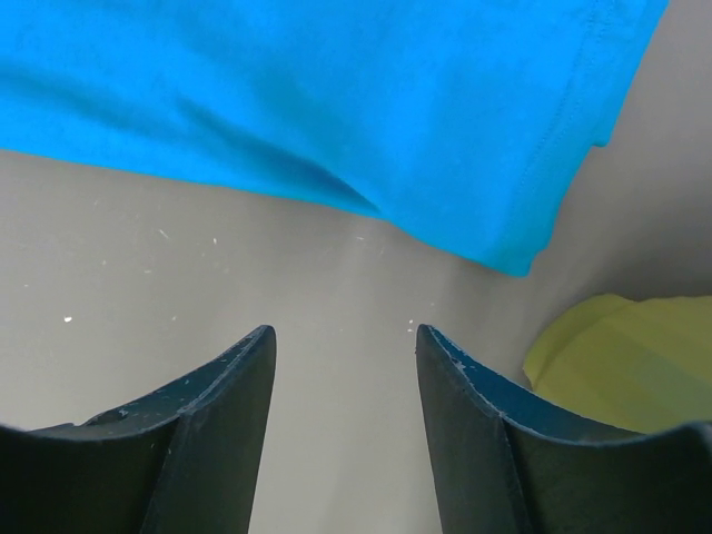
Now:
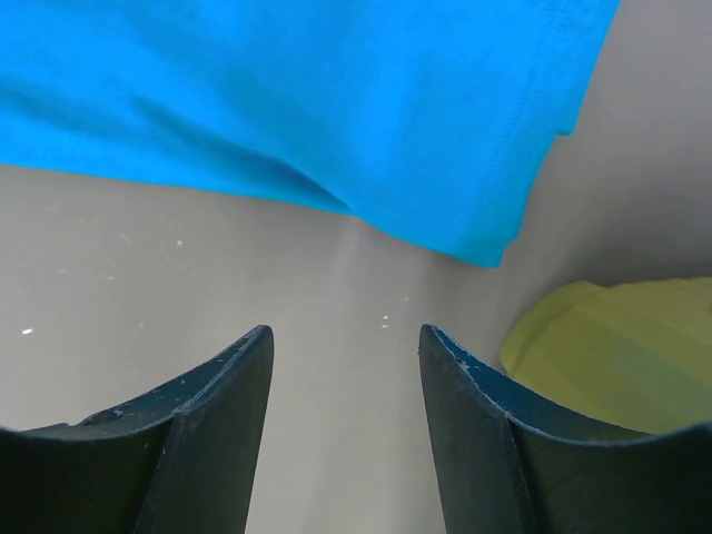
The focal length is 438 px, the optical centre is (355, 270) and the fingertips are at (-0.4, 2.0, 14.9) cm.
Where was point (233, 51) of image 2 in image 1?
[271, 54]
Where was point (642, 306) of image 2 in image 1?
[673, 321]
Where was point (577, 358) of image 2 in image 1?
[604, 371]
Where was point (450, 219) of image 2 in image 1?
[479, 227]
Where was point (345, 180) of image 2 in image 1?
[376, 184]
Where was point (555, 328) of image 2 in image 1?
[582, 340]
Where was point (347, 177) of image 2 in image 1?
[378, 181]
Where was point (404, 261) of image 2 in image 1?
[431, 267]
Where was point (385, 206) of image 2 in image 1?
[414, 211]
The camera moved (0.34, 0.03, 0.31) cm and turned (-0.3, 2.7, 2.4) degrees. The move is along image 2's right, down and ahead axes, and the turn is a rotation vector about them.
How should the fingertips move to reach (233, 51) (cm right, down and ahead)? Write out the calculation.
In image 1: (271, 54)
Lens distortion: small
Without the rotation = (271, 54) rotated by (0.3, -2.7, -2.4) degrees = (240, 53)
Shift in x = 240 - 233 = 7 px, too small to triangulate
Estimated depth: about 17.2 cm
Right of the camera = (x - centre x) * depth / focal length = (233 - 355) * 17.2 / 438 = -4.8 cm
Down from the camera = (y - centre y) * depth / focal length = (51 - 270) * 17.2 / 438 = -8.6 cm
From the fingertips = (right, down, depth) - fingertips = (-4.8, -8.6, 17.2) - (-0.4, 2.0, 14.9) = (-4.4, -10.6, 2.3) cm
Between the fingers? no
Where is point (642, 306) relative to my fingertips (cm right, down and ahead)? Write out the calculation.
In image 1: (673, 321)
Lens distortion: small
Without the rotation = (673, 321) rotated by (0.3, -2.7, -2.4) degrees = (644, 305)
Shift in x = 644 - 642 = 2 px, too small to triangulate
Estimated depth: about 20.2 cm
Right of the camera: about 13.4 cm
Down from the camera: about 1.7 cm
From the fingertips = (right, down, depth) - fingertips = (13.4, 1.7, 20.2) - (-0.4, 2.0, 14.9) = (13.8, -0.3, 5.3) cm
Between the fingers? no
